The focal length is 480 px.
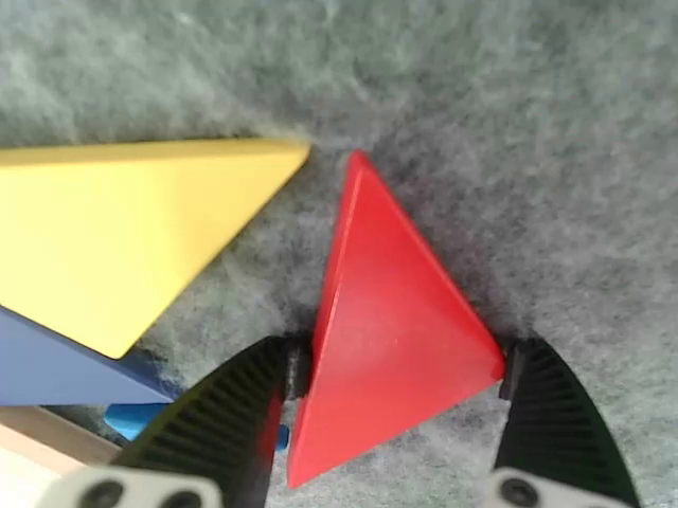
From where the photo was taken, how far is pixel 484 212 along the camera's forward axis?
10.3 cm

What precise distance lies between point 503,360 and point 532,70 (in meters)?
0.073

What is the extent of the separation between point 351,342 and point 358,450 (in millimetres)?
47

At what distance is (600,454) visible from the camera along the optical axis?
0.083 metres

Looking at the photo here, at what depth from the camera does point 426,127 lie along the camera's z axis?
0.305 ft

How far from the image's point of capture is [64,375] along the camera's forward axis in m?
0.126

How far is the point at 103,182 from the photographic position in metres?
0.095

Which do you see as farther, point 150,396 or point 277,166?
point 150,396

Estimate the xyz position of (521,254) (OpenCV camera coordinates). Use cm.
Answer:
(3.9, 0.0, 10.8)

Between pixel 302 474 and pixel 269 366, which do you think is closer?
pixel 269 366

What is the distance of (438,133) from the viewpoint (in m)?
0.094

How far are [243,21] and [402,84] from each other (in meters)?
0.030

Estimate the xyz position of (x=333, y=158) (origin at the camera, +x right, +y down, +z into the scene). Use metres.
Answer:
(-0.003, -0.020, 0.099)

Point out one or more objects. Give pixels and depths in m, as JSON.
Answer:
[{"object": "red triangle", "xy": [392, 319], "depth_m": 0.112}, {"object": "yellow triangle", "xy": [117, 227], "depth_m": 0.101}]

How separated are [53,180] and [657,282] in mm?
133

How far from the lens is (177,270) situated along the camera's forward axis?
107 mm

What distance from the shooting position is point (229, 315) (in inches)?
4.92
